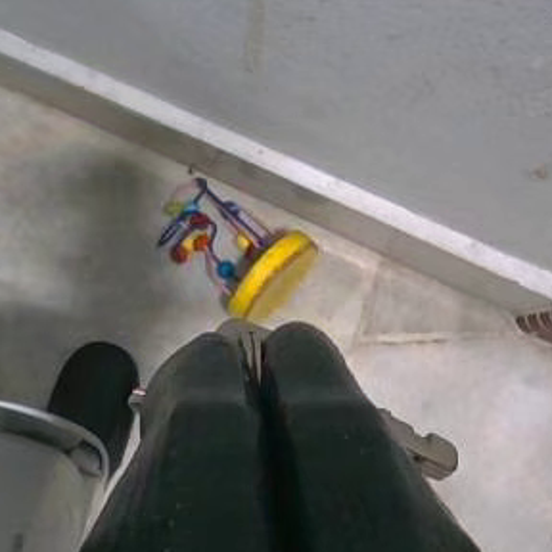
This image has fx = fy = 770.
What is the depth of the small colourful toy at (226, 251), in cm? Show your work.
True span ≈ 12.4 cm
Edges: (166, 218), (295, 290)
Span in the image = √((295 − 166)² + (290 − 218)²) = 148 px
Depth = focal length × true span / span in the image = 770 × 12.4 / 148 = 64.5 cm
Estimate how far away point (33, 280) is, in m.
0.657
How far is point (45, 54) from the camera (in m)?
0.581
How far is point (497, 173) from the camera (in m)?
0.454
